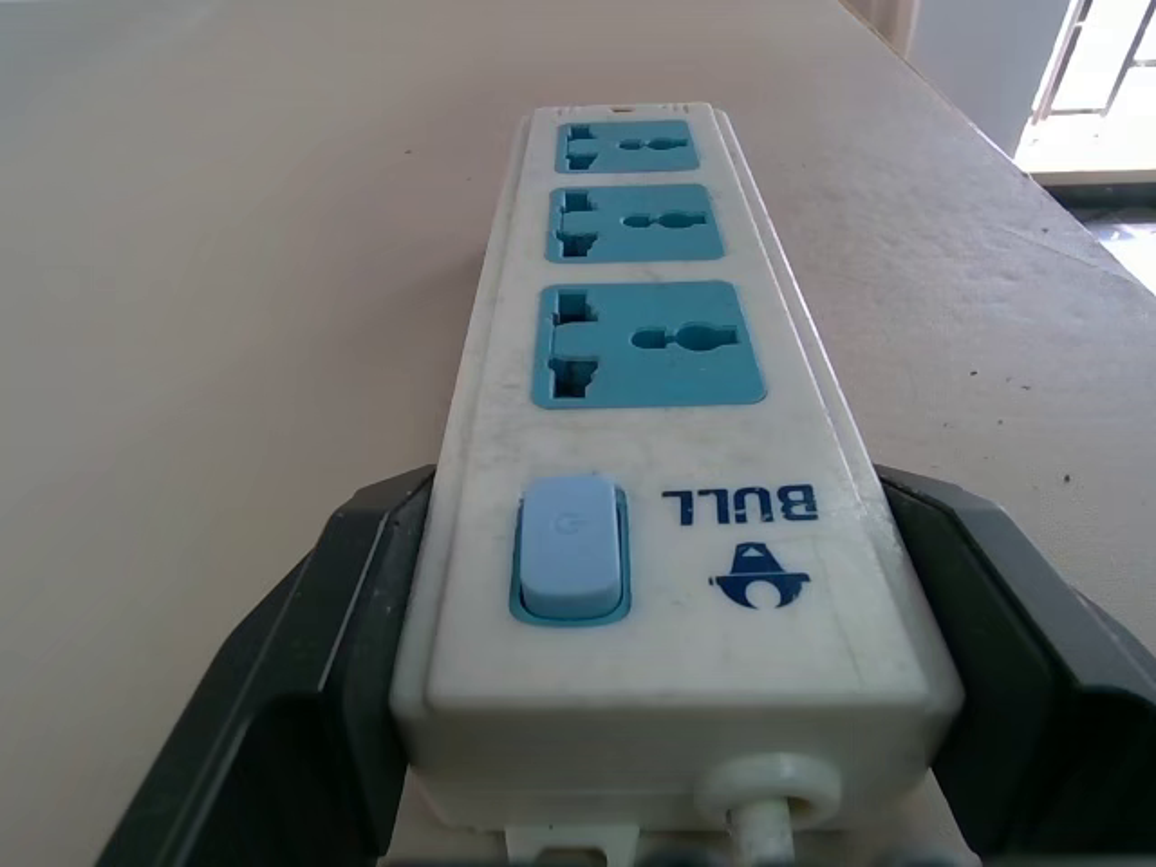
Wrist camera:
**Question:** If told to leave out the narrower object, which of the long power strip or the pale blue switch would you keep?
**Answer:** The long power strip

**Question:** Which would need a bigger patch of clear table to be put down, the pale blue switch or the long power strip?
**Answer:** The long power strip

